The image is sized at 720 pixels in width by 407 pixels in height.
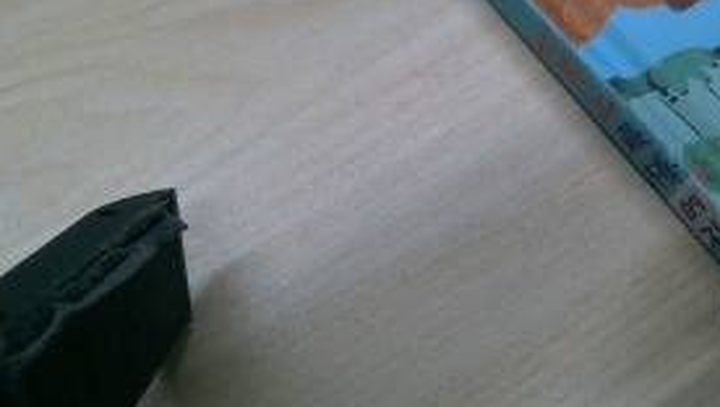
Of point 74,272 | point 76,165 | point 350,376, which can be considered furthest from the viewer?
point 76,165

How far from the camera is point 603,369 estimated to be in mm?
93

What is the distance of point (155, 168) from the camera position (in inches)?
4.57

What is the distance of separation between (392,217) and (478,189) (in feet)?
0.058

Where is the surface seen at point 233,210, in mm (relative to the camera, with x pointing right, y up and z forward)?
(-24, -1, 111)

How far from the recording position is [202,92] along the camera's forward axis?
12.3cm

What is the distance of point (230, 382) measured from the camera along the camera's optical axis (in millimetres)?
98

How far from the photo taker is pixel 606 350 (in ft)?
0.310

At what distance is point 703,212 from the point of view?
0.099m

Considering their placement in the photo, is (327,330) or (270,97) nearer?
(327,330)

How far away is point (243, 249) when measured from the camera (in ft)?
0.354

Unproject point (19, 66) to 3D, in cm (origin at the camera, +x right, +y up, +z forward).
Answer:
(-7.4, 3.0, 12.9)

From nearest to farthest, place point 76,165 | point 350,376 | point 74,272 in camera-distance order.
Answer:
point 74,272 → point 350,376 → point 76,165

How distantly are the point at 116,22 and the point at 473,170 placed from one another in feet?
0.289

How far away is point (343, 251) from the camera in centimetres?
10.6

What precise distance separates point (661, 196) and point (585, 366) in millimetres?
37

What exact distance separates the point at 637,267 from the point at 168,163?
0.092 metres

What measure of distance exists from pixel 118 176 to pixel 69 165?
1.1cm

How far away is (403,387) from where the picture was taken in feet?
0.313

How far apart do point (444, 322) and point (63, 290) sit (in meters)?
0.059

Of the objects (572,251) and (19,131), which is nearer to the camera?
(572,251)

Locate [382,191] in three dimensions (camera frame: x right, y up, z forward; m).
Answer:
(0.004, 0.002, 0.110)
